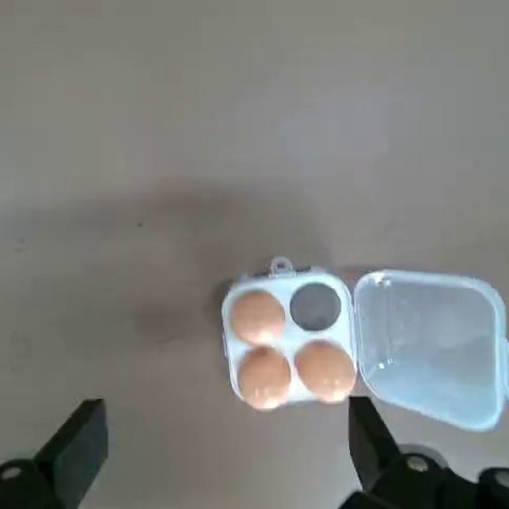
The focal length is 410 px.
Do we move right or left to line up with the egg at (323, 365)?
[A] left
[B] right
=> [B] right
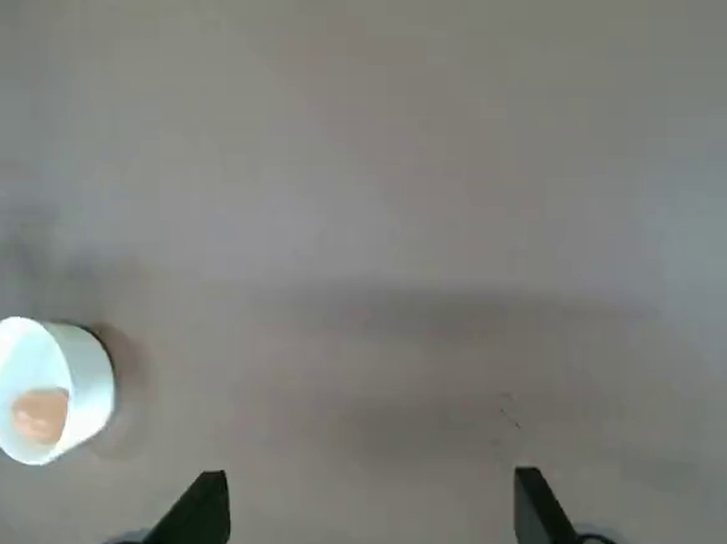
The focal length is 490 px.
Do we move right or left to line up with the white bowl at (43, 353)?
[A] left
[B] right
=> [A] left
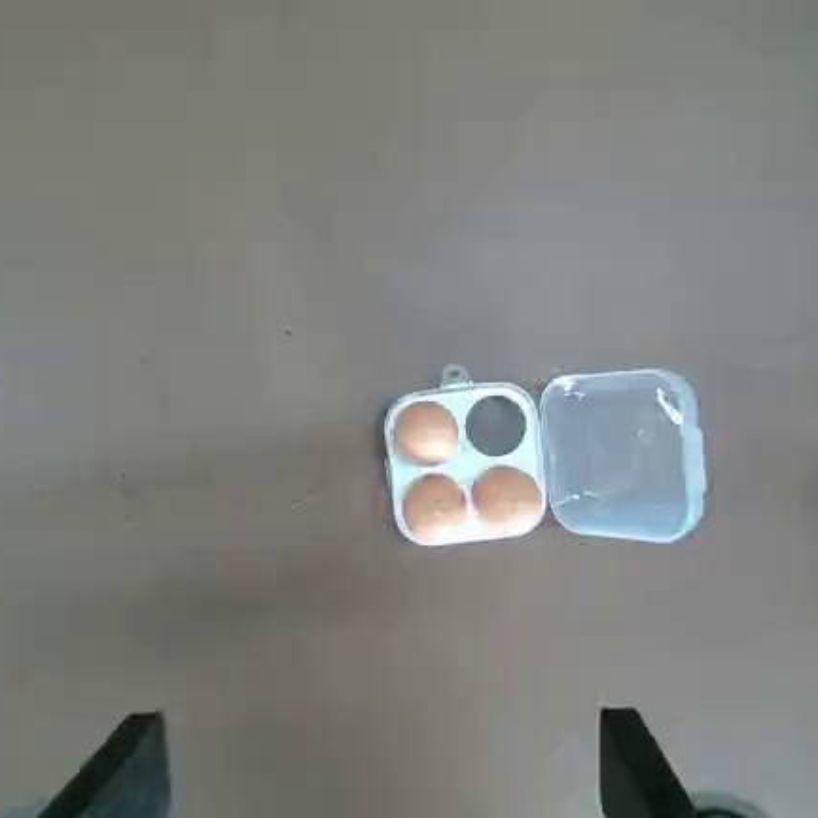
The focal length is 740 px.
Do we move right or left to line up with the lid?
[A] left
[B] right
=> [B] right
